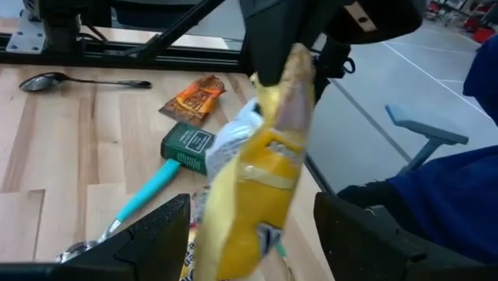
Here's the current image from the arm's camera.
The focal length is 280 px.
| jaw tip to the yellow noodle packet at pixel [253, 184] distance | 1.2 centimeters |
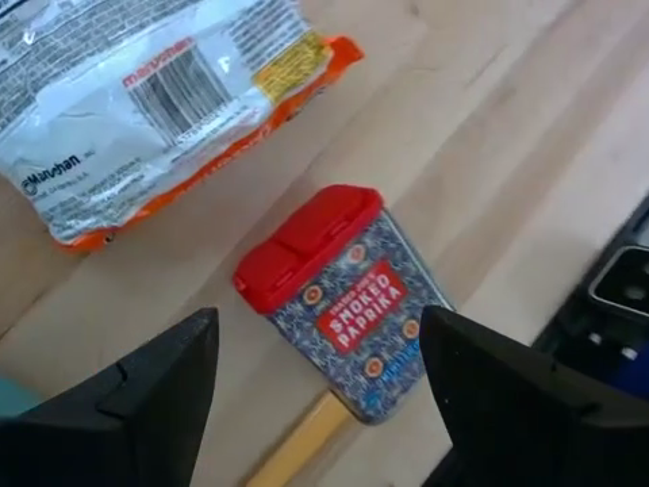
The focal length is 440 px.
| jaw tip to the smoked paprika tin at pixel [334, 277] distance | 5.7 centimeters |
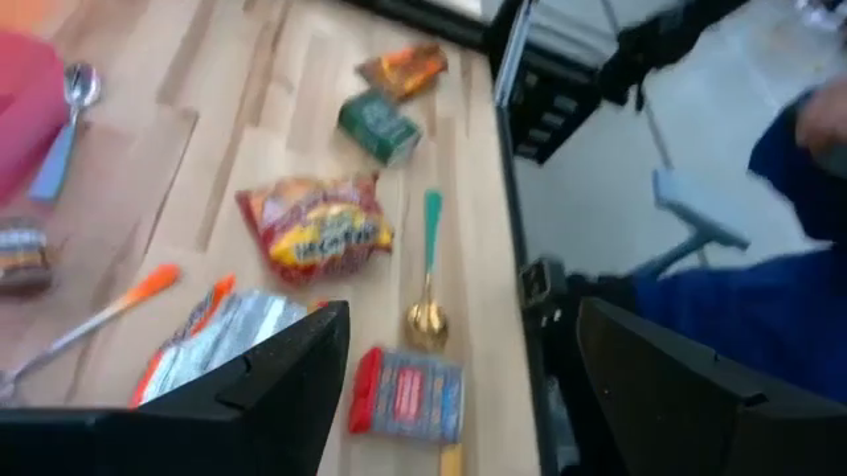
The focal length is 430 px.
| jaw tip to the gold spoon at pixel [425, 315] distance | 30.3 centimeters |
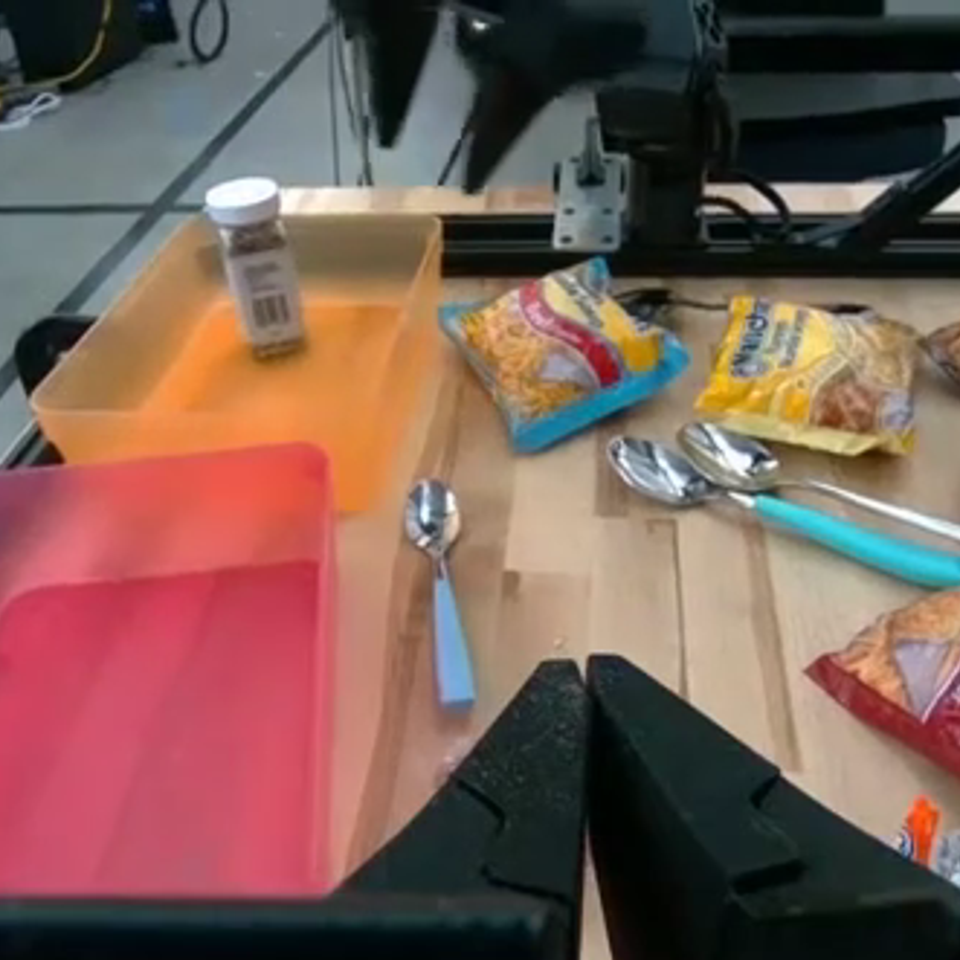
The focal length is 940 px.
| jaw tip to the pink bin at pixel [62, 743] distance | 36.4 centimeters |
